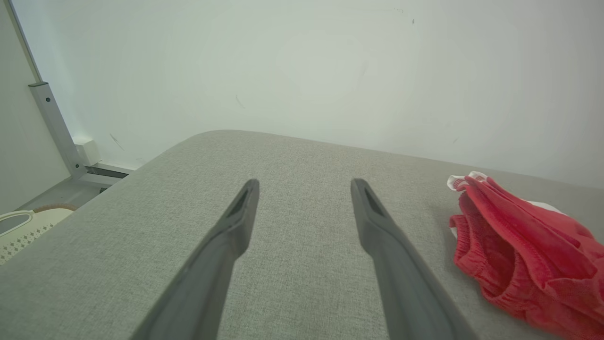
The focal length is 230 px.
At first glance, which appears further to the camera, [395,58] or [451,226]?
[395,58]

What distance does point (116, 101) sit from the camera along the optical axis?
0.696 meters

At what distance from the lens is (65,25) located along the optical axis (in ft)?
2.005

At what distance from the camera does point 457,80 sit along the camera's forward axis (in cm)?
51.3

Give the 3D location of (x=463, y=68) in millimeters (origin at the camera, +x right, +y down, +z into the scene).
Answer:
(364, -252, 500)

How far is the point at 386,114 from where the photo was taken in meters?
0.577

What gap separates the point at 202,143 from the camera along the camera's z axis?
434mm

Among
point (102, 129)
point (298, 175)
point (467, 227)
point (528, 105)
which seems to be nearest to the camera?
point (467, 227)

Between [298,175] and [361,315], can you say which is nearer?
[361,315]

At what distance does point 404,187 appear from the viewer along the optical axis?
0.327 m

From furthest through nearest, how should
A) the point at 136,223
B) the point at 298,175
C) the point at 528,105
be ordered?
the point at 528,105, the point at 298,175, the point at 136,223

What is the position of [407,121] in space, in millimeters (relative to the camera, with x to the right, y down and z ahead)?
(269, -148, 576)

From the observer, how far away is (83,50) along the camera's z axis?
25.12 inches

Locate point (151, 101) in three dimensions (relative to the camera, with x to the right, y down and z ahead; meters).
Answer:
(-0.457, -0.235, 0.673)

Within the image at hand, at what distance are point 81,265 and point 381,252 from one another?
271mm

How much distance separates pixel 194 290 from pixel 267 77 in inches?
23.88

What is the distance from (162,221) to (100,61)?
71.7 centimetres

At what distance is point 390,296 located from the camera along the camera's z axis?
0.220 ft

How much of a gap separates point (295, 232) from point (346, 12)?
19.81 inches

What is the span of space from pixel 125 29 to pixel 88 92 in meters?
0.268

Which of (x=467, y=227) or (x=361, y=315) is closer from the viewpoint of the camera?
(x=361, y=315)

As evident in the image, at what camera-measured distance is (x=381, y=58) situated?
0.520 metres

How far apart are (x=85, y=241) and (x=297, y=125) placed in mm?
506
